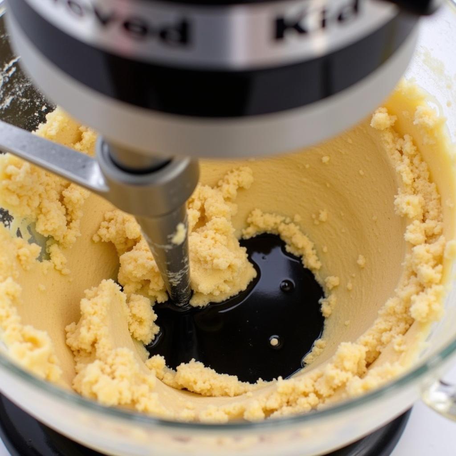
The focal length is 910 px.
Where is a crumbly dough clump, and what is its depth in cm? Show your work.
Pixel: (204, 246)
Opposite edges: (119, 267), (234, 233)
Span in pixels = √((234 - 119)² + (267 - 233)²) = 120 px
Physical span ≈ 6.3 cm
Distance = focal length × physical span / span in pixels = 910 × 6.3 / 120 = 47.8 cm
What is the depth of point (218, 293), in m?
0.48
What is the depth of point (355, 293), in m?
0.47
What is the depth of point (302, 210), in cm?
51.2
